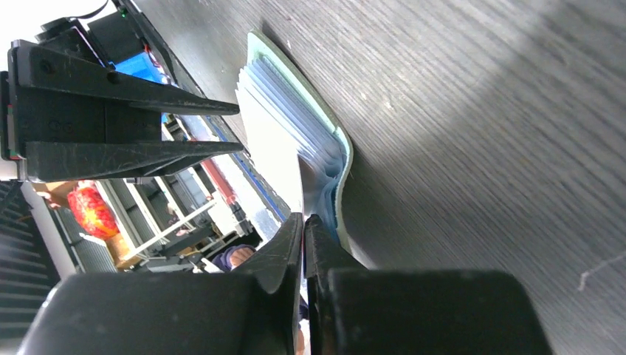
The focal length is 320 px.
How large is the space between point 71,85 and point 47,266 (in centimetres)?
448.4

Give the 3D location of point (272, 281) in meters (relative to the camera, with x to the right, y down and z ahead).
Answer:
(-0.008, 0.022, 0.072)

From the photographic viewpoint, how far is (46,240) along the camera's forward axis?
3.646 metres

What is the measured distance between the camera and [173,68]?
0.462m

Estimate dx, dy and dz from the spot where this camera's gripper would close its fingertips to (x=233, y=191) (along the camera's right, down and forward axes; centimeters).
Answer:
(-19.0, 0.8, 66.8)

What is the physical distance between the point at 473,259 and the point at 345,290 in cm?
9.1

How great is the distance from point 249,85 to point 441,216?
0.311 ft

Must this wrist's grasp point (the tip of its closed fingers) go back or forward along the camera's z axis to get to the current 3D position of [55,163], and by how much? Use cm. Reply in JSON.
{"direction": "forward", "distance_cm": 2.6}

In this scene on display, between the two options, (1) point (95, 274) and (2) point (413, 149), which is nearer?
(1) point (95, 274)

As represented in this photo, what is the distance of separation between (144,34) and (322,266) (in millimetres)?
502

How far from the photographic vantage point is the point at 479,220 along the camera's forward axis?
0.309 feet

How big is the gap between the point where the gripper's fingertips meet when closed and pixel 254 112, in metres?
0.056

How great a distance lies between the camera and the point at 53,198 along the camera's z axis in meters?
3.534

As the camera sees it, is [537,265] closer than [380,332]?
No

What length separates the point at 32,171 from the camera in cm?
17.0

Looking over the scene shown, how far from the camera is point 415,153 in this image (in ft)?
0.334

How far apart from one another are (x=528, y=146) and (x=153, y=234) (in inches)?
162.97

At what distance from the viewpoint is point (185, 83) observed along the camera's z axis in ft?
1.452

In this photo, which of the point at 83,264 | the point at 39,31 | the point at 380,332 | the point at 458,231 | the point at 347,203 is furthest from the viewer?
the point at 83,264

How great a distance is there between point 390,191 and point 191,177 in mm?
4151

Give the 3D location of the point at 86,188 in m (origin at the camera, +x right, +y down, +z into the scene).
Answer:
(-2.547, 0.076, 3.607)

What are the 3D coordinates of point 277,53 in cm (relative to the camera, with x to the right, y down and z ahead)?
(-1.4, -5.4, 13.5)

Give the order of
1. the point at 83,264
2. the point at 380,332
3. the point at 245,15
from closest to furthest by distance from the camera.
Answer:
1. the point at 380,332
2. the point at 245,15
3. the point at 83,264

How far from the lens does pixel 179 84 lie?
490mm

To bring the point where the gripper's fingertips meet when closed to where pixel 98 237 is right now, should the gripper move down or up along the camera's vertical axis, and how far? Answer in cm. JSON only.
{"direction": "down", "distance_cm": 61.1}

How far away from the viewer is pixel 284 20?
0.123m

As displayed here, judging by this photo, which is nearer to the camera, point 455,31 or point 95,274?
point 95,274
